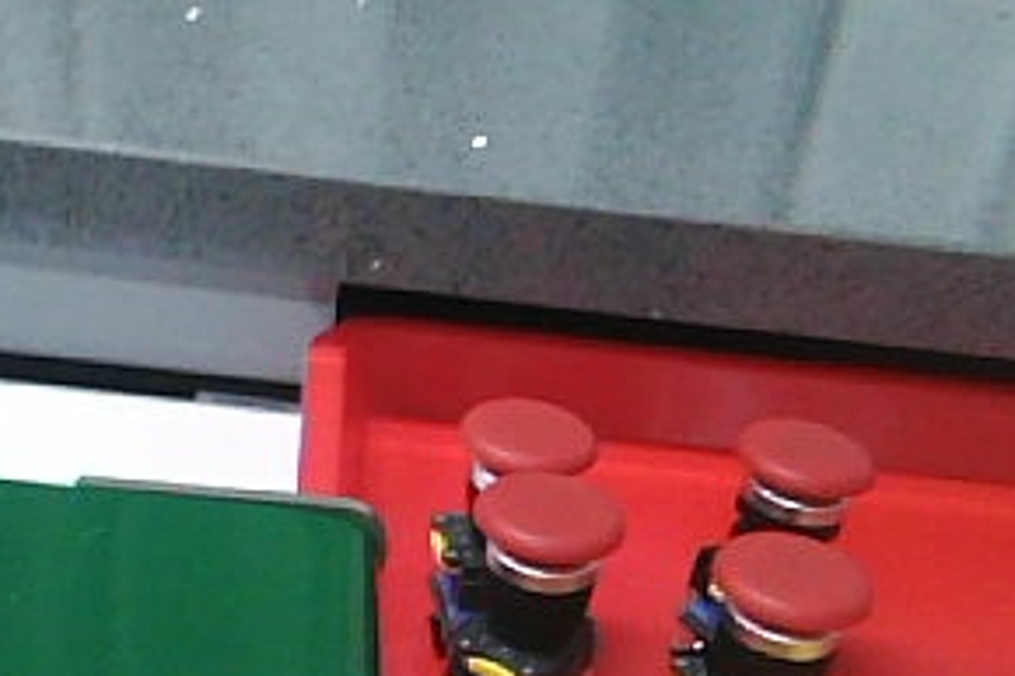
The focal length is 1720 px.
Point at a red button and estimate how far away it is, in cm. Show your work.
Position in the image: (516, 432)
Edge pixels: (467, 437), (593, 432)
Apparent size = √((593 − 467)² + (437 − 432)²) = 126 px
Actual size ≈ 3.5 cm
Distance = focal length × actual size ÷ apparent size = 1720 × 3.5 ÷ 126 = 47.8 cm
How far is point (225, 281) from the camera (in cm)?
60.0
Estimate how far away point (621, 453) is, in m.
0.615
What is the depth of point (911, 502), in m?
0.605
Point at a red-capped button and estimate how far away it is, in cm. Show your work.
Position in the image: (554, 520)
Edge pixels: (477, 521), (624, 521)
Apparent size = 624 − 477 = 147 px
Actual size ≈ 3.7 cm
Distance = focal length × actual size ÷ apparent size = 1720 × 3.7 ÷ 147 = 43.3 cm
